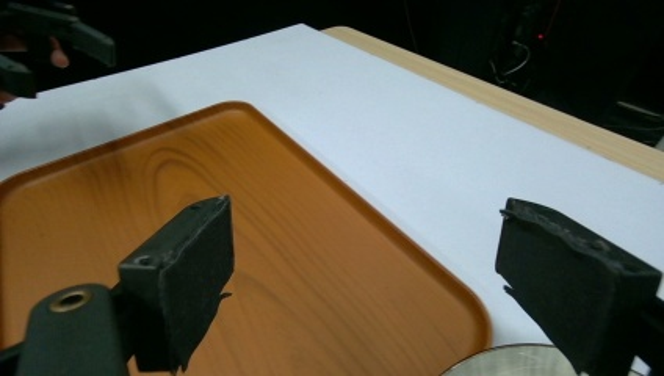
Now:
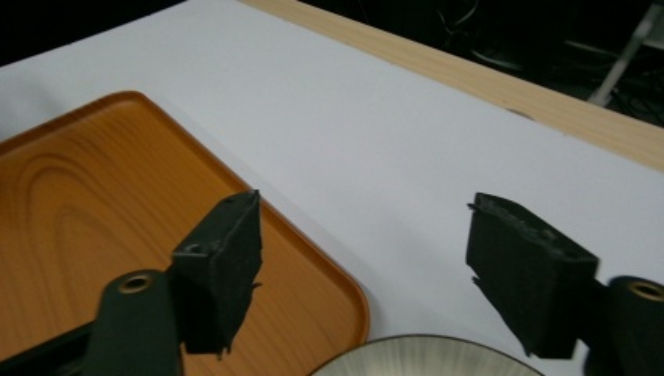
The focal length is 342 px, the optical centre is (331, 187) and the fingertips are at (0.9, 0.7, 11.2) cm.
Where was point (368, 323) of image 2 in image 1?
[490, 331]
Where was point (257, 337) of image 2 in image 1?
[380, 335]
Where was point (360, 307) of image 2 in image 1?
[479, 316]
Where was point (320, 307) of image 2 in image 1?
[436, 313]
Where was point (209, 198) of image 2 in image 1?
[317, 201]
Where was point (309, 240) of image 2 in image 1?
[421, 246]
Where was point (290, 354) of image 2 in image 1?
[413, 354]
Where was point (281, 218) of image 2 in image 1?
[391, 224]
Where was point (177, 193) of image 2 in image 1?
[288, 194]
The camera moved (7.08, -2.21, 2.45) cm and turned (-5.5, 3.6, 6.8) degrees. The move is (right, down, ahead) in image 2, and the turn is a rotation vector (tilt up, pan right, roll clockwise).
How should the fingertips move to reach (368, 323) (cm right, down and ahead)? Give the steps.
Match in image 1: (490, 331)
Lens distortion: small
Without the rotation = (490, 331) rotated by (5.5, -3.6, -6.8) degrees = (473, 273)
Shift in x = 473 − 368 = 105 px
Pixels from centre = 473 − 331 = 142 px
Depth = (focal length × move right − pixels from centre × move ahead) / shift = (342 × 7.08 − 142 × 2.45) / 105 = (2421.36 − 347.9) / 105 = 2073.46 / 105 = 19.7 cm
Right of the camera = (x − centre x) × depth / focal length = (368 − 331) × 19.7 / 342 = 2.1 cm
Down from the camera = (y − centre y) × depth / focal length = (323 − 187) × 19.7 / 342 = 7.8 cm
Offset = (right, down, depth) − fingertips = (2.1, 7.8, 19.7) − (0.9, 0.7, 11.2) = (1.2, 7.1, 8.5) cm
Would the fingertips close on that exact spot? no
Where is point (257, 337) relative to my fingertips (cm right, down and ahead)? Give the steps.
Match in image 1: (380, 335)
Lens distortion: small
Without the rotation = (380, 335) rotated by (5.5, -3.6, -6.8) degrees = (371, 291)
Shift in x = 371 − 257 = 114 px
Pixels from centre = 371 − 331 = 40 px
Depth = (focal length × move right − pixels from centre × move ahead) / shift = (342 × 7.08 − 40 × 2.45) / 114 = (2421.36 − 98) / 114 = 2323.36 / 114 = 20.4 cm
Right of the camera = (x − centre x) × depth / focal length = (257 − 331) × 20.4 / 342 = -4.4 cm
Down from the camera = (y − centre y) × depth / focal length = (337 − 187) × 20.4 / 342 = 8.9 cm
Offset = (right, down, depth) − fingertips = (-4.4, 8.9, 20.4) − (0.9, 0.7, 11.2) = (-5.3, 8.2, 9.2) cm
Would the fingertips close on that exact spot? no
